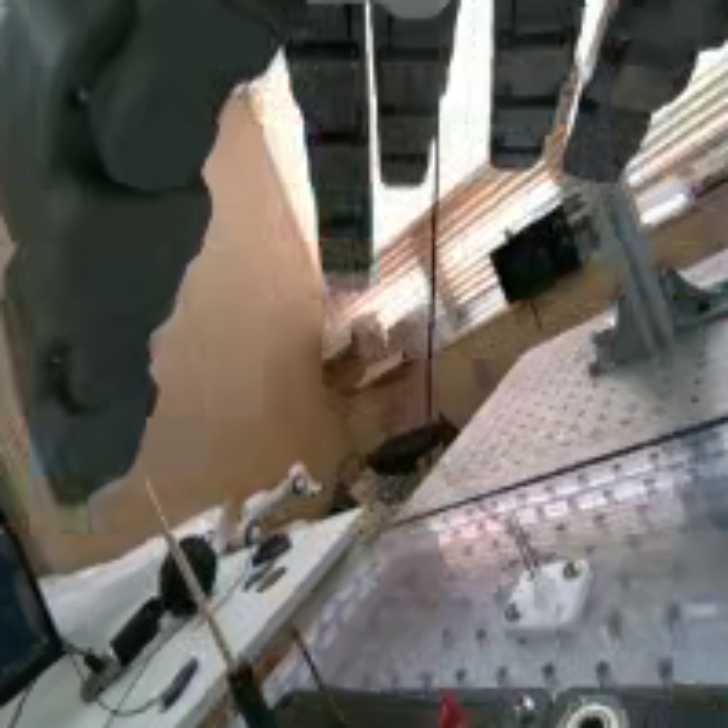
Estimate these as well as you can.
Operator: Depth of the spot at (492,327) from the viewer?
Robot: 9.2 ft
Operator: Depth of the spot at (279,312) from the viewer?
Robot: 11.7 ft
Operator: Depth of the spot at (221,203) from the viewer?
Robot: 11.3 ft
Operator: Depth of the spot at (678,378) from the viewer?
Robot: 1.3 ft
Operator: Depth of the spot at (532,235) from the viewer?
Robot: 8.1 ft
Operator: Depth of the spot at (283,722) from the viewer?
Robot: 1.0 ft
